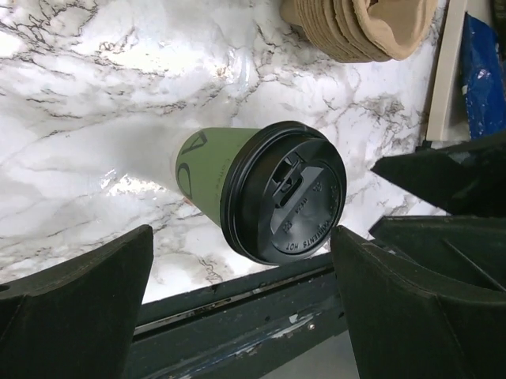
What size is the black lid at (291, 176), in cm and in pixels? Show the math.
Real size ~ 8.2 cm
Edge pixels: (253, 259), (314, 129)
Apparent size = sqrt((314 - 253)**2 + (259 - 129)**2) = 144 px
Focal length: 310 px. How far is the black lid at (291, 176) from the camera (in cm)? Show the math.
Distance = focal length * real size / apparent size = 310 * 8.2 / 144 = 17.7 cm
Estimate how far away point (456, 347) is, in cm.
5.8
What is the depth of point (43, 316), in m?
0.07
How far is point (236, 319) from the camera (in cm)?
35.2
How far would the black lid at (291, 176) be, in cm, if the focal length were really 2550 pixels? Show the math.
Distance = focal length * real size / apparent size = 2550 * 8.2 / 144 = 145.2 cm
